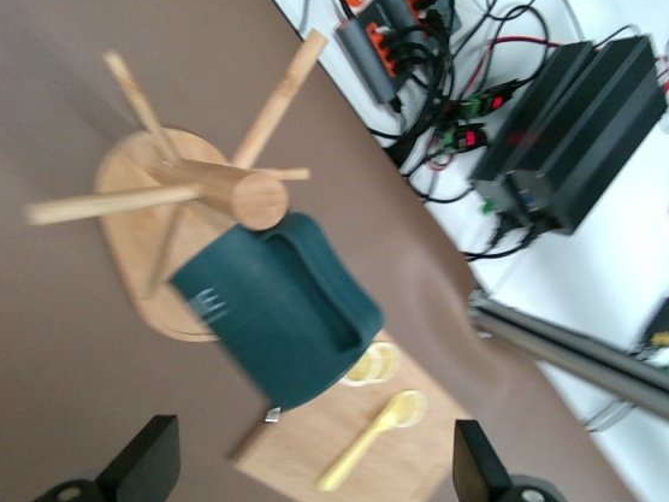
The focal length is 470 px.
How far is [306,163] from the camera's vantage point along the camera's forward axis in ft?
1.705

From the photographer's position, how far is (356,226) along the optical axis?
56.7cm

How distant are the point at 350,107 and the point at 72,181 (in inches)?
11.47

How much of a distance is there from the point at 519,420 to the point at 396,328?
0.372 meters

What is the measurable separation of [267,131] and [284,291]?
9.4 cm

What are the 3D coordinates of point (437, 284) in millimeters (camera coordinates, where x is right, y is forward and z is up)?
(142, 639, -47)

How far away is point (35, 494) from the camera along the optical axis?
1.491ft

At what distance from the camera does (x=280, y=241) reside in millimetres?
212

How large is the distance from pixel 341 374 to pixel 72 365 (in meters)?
0.346

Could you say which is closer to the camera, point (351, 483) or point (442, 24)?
point (442, 24)

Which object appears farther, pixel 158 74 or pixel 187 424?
pixel 187 424

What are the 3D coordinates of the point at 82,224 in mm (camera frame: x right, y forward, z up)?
(-229, 429, 24)

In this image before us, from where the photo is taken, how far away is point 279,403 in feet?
0.723

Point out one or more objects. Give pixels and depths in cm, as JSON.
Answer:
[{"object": "cup", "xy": [277, 318], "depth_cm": 21.0}]

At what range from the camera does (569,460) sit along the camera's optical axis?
3.028 feet

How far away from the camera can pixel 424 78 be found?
1.876ft

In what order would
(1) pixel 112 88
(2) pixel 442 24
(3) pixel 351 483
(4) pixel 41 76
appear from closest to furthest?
1. (4) pixel 41 76
2. (1) pixel 112 88
3. (2) pixel 442 24
4. (3) pixel 351 483

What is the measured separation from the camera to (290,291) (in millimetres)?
211
